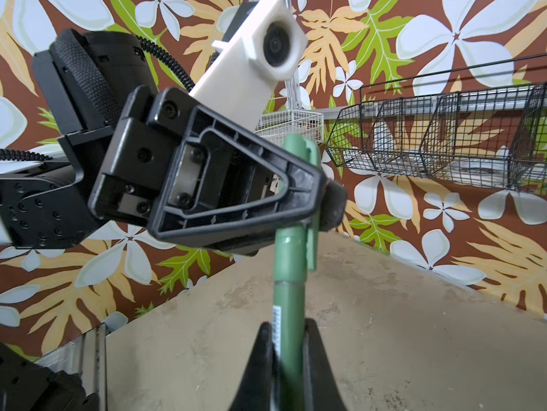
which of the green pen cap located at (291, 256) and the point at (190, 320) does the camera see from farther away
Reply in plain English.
That's the point at (190, 320).
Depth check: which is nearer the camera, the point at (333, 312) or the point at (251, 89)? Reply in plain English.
I'd say the point at (251, 89).
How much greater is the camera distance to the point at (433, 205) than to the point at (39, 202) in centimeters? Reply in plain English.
Something like 38.1 cm.
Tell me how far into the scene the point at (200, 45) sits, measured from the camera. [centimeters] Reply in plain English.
Its depth is about 61.4 cm.
